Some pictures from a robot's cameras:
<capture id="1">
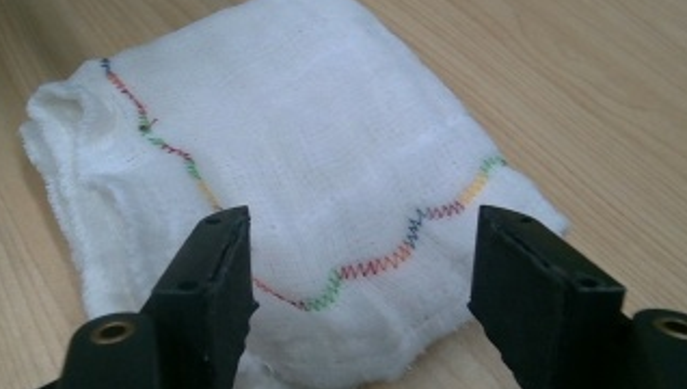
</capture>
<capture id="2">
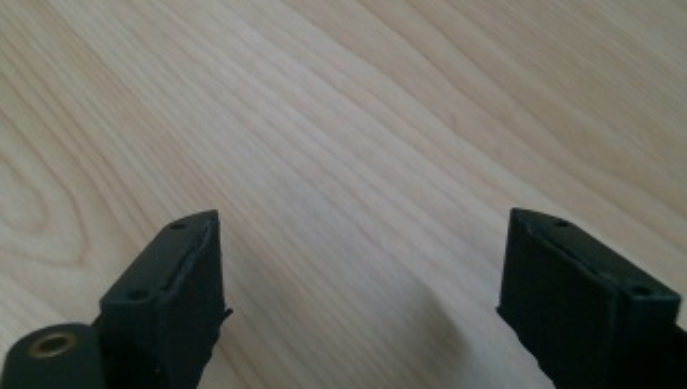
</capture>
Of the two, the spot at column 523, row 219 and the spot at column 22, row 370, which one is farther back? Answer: the spot at column 523, row 219
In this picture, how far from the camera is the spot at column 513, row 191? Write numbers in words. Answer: fourteen centimetres
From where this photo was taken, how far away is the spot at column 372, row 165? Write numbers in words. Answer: thirteen centimetres
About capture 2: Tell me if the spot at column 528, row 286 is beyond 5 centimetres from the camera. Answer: yes
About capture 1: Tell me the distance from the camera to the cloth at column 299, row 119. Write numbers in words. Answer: fifteen centimetres
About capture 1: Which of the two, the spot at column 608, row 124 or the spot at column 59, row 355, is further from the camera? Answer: the spot at column 608, row 124
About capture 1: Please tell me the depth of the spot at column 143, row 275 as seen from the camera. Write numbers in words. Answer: eleven centimetres
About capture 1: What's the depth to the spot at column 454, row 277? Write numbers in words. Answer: thirteen centimetres
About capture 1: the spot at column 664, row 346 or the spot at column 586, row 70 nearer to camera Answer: the spot at column 664, row 346
